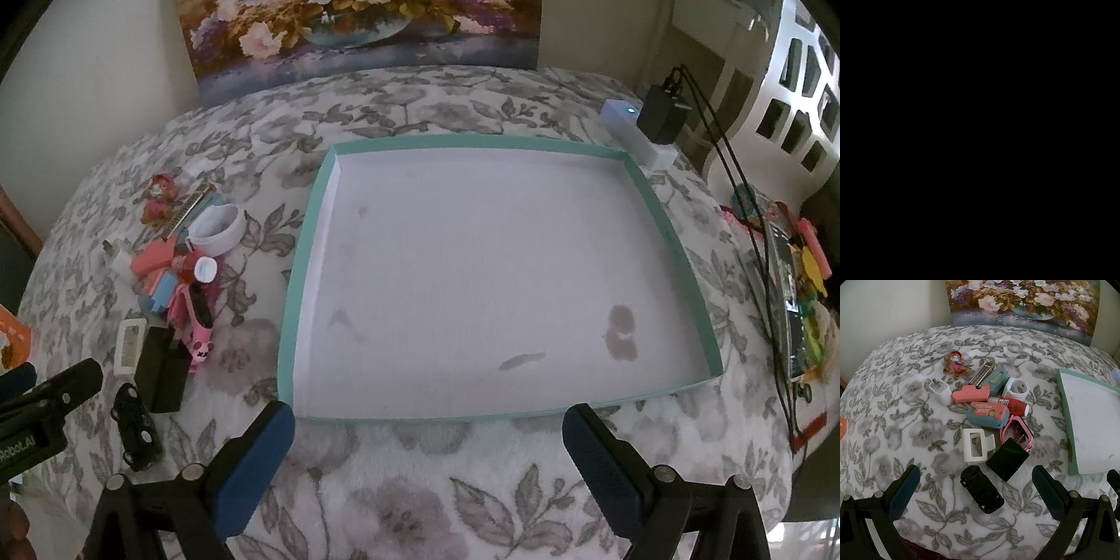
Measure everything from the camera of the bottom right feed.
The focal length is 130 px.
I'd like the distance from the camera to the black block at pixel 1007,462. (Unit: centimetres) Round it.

18cm

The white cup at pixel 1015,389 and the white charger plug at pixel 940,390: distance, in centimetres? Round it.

15cm

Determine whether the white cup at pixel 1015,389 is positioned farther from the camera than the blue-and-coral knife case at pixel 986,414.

yes

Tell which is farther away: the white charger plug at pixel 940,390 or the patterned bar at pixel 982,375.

the patterned bar

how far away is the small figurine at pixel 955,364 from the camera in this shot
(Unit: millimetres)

276mm

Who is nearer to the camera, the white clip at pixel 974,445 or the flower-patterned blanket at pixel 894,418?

the white clip

